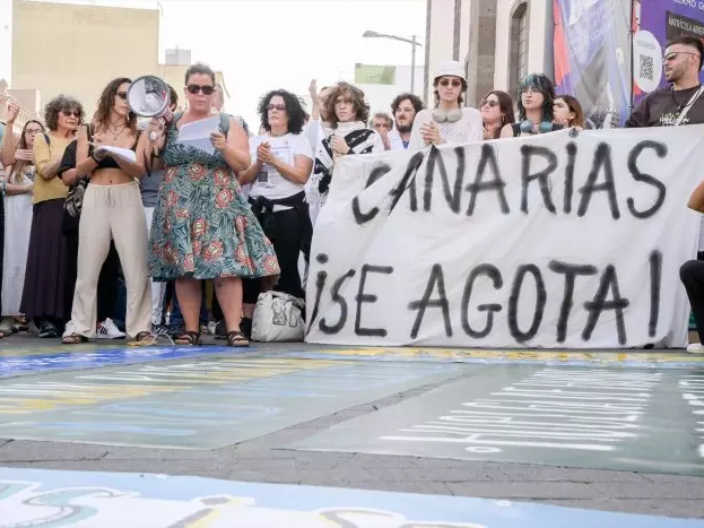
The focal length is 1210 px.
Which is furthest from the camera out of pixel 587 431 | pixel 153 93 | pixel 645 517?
pixel 153 93

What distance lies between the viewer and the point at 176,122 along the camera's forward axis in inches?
301

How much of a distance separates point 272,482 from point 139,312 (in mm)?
5391

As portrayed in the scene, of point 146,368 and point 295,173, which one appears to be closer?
point 146,368

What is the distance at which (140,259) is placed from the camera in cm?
776

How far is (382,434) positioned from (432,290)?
4890 millimetres

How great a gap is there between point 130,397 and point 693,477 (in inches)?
85.8

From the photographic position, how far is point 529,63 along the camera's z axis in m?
18.9

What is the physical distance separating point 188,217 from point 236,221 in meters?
0.33

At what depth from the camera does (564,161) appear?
8014 millimetres

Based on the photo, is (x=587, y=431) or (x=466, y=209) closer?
(x=587, y=431)

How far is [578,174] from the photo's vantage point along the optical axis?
797 centimetres

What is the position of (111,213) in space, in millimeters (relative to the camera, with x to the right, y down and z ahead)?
(-1540, -325, 7764)

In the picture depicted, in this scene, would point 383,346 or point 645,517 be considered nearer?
point 645,517

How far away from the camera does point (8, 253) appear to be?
9730 mm

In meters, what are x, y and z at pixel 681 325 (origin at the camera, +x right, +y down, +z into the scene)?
(2.08, 0.39, 7.65)

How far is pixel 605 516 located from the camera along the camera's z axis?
218cm

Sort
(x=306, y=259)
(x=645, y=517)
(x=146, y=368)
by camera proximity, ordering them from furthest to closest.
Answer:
1. (x=306, y=259)
2. (x=146, y=368)
3. (x=645, y=517)

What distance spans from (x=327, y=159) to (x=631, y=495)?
269 inches

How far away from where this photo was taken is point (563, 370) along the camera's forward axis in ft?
19.1

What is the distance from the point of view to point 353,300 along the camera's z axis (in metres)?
8.27

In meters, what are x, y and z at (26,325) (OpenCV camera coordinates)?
(-2.60, 0.49, 9.68)

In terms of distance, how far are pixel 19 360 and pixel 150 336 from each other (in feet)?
5.15
